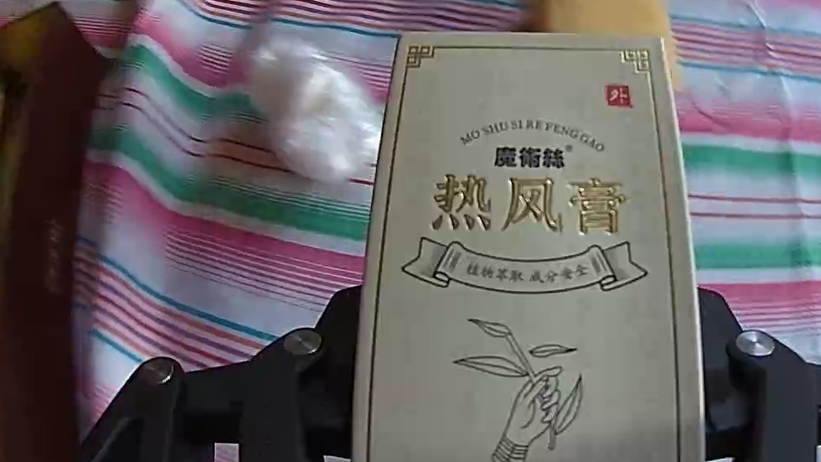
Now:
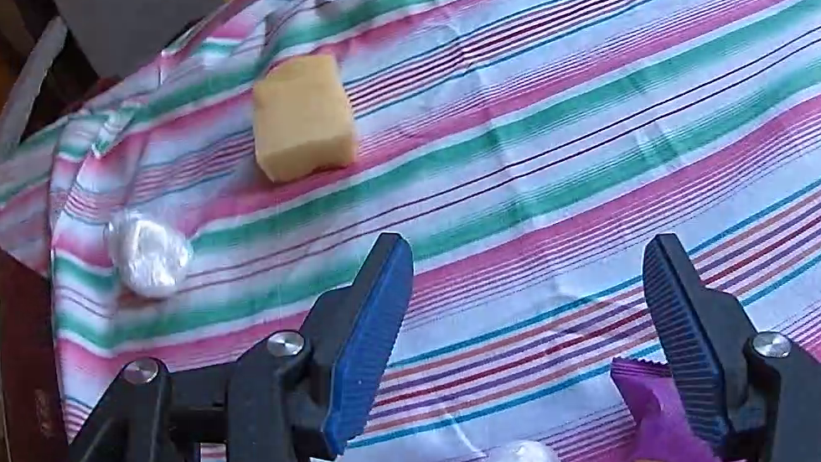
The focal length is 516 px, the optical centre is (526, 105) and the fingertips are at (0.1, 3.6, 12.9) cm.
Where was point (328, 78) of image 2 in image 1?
[656, 9]
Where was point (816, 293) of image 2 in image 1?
out of view
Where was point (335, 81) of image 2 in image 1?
[662, 16]
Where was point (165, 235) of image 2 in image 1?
[351, 98]
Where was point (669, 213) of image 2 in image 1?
out of view
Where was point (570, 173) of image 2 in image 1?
out of view
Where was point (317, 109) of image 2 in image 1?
[639, 39]
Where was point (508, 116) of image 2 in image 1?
[805, 146]
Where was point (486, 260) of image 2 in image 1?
[763, 293]
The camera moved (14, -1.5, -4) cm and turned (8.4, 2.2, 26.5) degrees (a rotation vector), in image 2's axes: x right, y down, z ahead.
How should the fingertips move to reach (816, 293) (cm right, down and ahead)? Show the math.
Match in image 1: out of view, so can't triangulate
Depth ≈ 17.6 cm
Right of the camera ≈ 11.8 cm
Down from the camera ≈ 7.7 cm
Offset = (right, down, depth) - fingertips = (11.8, 7.7, 17.6) - (0.1, 3.6, 12.9) = (11.7, 4.1, 4.7) cm
Between the fingers? no
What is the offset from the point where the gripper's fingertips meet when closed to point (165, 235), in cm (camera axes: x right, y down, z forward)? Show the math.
Match in image 1: (351, 98)
Lens distortion: too large to triangulate
Depth ≈ 22.8 cm
Right of the camera ≈ -20.0 cm
Down from the camera ≈ 7.2 cm
Offset = (right, down, depth) - fingertips = (-20.0, 7.2, 22.8) - (0.1, 3.6, 12.9) = (-20.1, 3.6, 9.9) cm
Between the fingers? no
